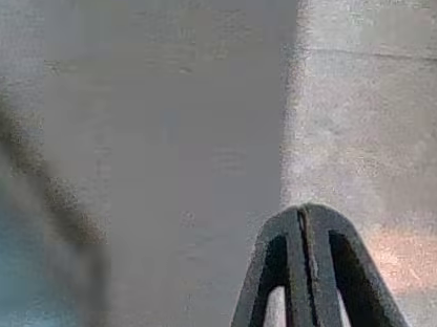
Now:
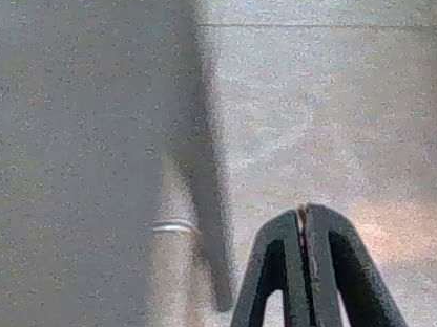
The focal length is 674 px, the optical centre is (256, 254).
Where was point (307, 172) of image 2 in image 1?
[324, 196]
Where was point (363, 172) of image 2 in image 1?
[382, 200]
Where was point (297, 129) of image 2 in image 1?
[318, 153]
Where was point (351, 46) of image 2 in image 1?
[373, 75]
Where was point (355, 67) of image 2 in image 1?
[377, 96]
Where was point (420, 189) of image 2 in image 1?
out of view
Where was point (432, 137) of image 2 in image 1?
out of view
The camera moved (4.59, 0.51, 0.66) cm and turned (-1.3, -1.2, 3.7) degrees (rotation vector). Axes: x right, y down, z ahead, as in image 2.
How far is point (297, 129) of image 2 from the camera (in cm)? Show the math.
In image 1: (318, 153)
Lens distortion: small
With the camera's turn undone = (318, 153) rotated by (1.3, 1.2, -3.7) degrees = (325, 133)
Disparity in x = 325 - 297 = 28 px
Pixels from centre = 325 - 256 = 69 px
Depth = (focal length * move right - pixels from centre * move ahead) / disparity = (674 * 4.59 - 69 * 0.66) / 28 = (3093.66 - 45.54) / 28 = 3048.12 / 28 = 108.9 cm
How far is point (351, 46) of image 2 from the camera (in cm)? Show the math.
In image 1: (373, 75)
Lens distortion: small
With the camera's turn undone = (373, 75) rotated by (1.3, 1.2, -3.7) degrees = (376, 50)
Disparity in x = 376 - 351 = 25 px
Pixels from centre = 376 - 256 = 120 px
Depth = (focal length * move right - pixels from centre * move ahead) / disparity = (674 * 4.59 - 120 * 0.66) / 25 = (3093.66 - 79.2) / 25 = 3014.46 / 25 = 120.6 cm
